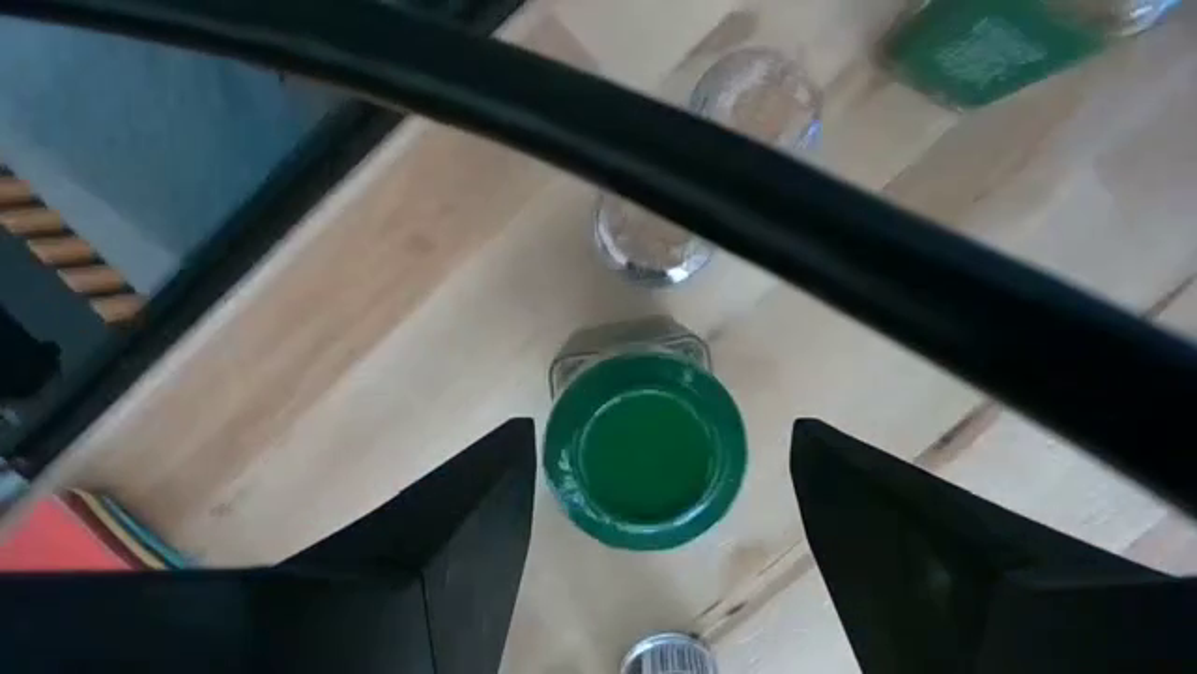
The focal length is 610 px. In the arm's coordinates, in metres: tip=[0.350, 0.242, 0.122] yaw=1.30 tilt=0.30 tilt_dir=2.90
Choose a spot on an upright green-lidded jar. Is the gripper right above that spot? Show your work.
Upright green-lidded jar: pixel (646, 450)
Where the gripper would land: (660, 426)
Error right in the image ≈ -0.003 m
Error up in the image ≈ -0.005 m
Image right, in the arm's axes = (cos(yaw), sin(yaw)) = (cos(1.30), sin(1.30)) = (0.267, 0.964)
Image up, in the arm's axes = (-sin(yaw), cos(yaw)) = (-0.964, 0.267)
Move = error right × image right + error up × image up = -0.003 × (0.267, 0.964) + (-0.005) × (-0.964, 0.267) = (0.004, -0.004) m
Target = tip + move = (0.350, 0.242) + (0.004, -0.004) = (0.354, 0.238) m
Distance to move = √(0.004² + (-0.004)²) = 0.006 m
Lined up (within 0.02 m)? 0.006 < 0.02, so yes
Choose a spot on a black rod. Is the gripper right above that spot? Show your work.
Black rod: pixel (749, 188)
Where the gripper would land: (660, 426)
Error right in the image ≈ 0.001 m
Error up in the image ≈ 0.034 m
Image right, in the arm's axes = (cos(yaw), sin(yaw)) = (cos(1.30), sin(1.30)) = (0.267, 0.964)
Image up, in the arm's axes = (-sin(yaw), cos(yaw)) = (-0.964, 0.267)
Move = error right × image right + error up × image up = 0.001 × (0.267, 0.964) + 0.034 × (-0.964, 0.267) = (-0.033, 0.010) m
Target = tip + move = (0.350, 0.242) + (-0.033, 0.010) = (0.317, 0.252) m
Distance to move = √((-0.033)² + 0.010²) = 0.034 m
Lined up (within 0.02 m)? 0.034 ≥ 0.02, so no
